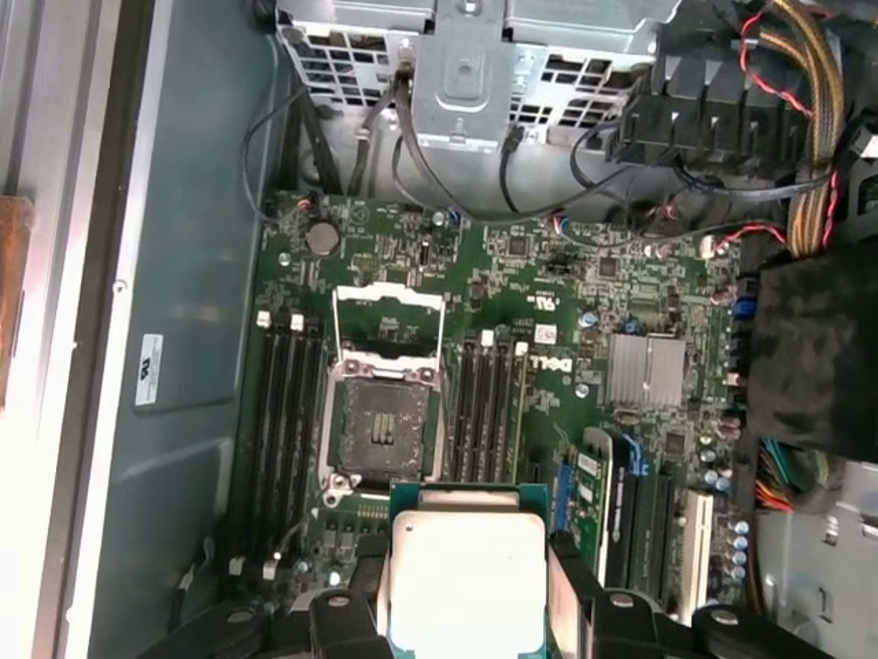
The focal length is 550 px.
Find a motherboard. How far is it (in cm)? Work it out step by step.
Pixel: (428, 346)
Edge pixels: (243, 393), (740, 422)
Apparent size = sqrt((740 - 243)^2 + (422 - 393)^2) = 498 px
Real size ≈ 30.6 cm
Depth = focal length * real size / apparent size = 550 * 30.6 / 498 = 33.8 cm
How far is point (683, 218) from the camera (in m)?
0.345
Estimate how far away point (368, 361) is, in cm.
33.5
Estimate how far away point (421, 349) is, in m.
0.342
